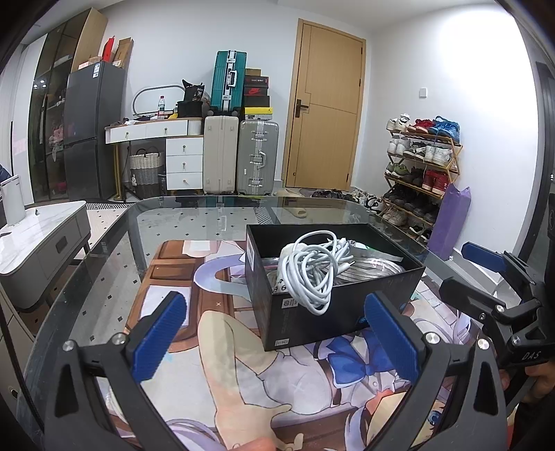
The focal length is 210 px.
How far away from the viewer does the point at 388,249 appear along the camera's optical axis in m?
0.242

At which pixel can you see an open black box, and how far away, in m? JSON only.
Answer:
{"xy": [312, 322], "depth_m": 0.167}

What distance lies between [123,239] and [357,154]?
8.856 feet

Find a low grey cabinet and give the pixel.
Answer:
(37, 250)

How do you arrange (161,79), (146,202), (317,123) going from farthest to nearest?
(317,123)
(161,79)
(146,202)

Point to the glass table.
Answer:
(114, 263)

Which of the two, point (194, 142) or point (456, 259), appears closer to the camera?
point (456, 259)

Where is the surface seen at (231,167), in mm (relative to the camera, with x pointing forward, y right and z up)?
(1816, -395, 562)

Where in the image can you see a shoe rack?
(423, 166)

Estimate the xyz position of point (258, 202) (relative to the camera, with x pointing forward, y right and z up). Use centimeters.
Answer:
(59.3, -4.9, 7.7)

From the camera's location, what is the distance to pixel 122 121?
145.2 cm

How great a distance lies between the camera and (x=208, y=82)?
1.692 metres

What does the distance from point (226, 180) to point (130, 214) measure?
4.877ft

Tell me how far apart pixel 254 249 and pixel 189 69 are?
232.6 cm

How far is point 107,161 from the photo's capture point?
1.537m

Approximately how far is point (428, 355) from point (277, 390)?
5.14 inches

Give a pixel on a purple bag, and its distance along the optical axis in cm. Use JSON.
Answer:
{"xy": [451, 218], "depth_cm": 106.2}

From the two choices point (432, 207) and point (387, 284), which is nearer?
point (387, 284)

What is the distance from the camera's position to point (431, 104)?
1.240 meters

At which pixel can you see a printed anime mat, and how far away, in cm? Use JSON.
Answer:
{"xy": [215, 347], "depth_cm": 16.7}

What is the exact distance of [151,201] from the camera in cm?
51.7

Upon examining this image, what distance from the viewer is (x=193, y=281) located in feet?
0.802

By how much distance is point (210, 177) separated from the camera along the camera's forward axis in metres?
1.818
